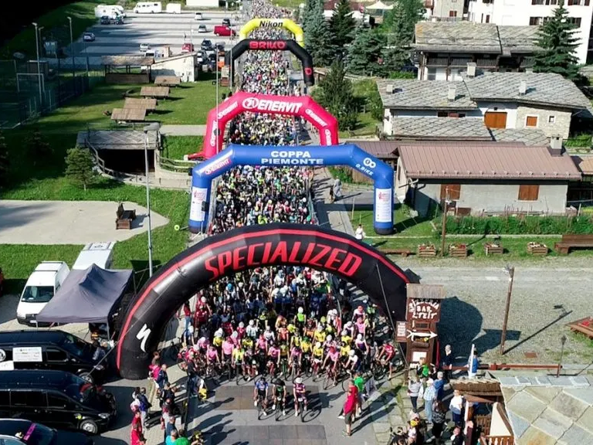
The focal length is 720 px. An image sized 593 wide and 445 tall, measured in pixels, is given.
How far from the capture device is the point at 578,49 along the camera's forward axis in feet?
262

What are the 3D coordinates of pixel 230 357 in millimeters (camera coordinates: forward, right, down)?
(22179, -2032, 4144)

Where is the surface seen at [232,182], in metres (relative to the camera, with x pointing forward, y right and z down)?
(37.06, -3.28, -2.04)

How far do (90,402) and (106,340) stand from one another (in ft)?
15.7

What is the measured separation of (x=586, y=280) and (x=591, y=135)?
25.8 meters

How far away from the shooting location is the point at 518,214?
119ft

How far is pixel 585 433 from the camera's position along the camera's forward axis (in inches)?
414

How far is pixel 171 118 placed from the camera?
5900 cm

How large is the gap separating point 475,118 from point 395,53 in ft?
88.3

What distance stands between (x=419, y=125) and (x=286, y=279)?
74.6 ft

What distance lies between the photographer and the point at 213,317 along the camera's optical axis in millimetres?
24412

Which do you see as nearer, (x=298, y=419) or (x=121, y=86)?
(x=298, y=419)

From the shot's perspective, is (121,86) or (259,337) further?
(121,86)

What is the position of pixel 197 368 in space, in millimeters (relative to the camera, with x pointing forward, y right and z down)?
(22171, -3055, 4480)

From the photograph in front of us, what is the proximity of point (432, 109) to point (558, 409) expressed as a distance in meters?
40.1

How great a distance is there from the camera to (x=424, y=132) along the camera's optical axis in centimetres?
4572

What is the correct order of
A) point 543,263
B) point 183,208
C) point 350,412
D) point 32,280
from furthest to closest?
point 183,208 → point 543,263 → point 32,280 → point 350,412

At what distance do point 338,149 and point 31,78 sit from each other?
1791 inches

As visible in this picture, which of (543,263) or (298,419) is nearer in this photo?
(298,419)

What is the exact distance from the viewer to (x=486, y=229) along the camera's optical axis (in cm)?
3531

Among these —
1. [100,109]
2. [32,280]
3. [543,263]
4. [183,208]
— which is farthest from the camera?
[100,109]

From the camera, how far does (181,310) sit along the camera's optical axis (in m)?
25.9

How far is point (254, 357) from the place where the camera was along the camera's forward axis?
22.3 metres
